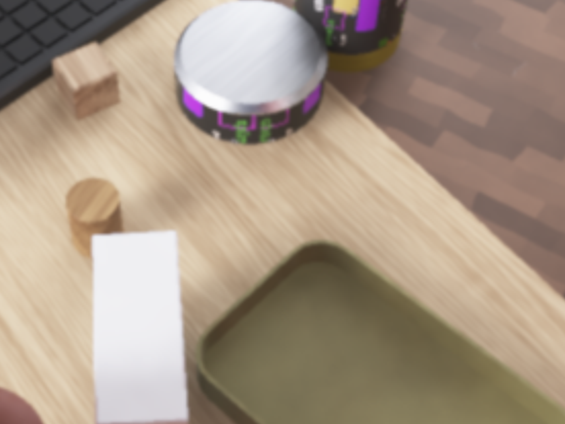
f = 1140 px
### What depth would a depth sensor at the camera report for the cube near 87,80? I need it in cm. Return JSON.
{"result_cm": 62.8}

### What's the depth to the can near 250,72? I need it in cm. Return JSON.
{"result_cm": 62.7}

### camera to the spot at 25,93 distance pls
I need it in cm. Return JSON.
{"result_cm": 65.3}

### What's the distance from my viewpoint to the spot at 144,187? I need it in cm. Return JSON.
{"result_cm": 62.2}

### Which has more distance from the camera: the spot at 205,240 or the spot at 177,345? Return JSON.
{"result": "spot at 205,240"}

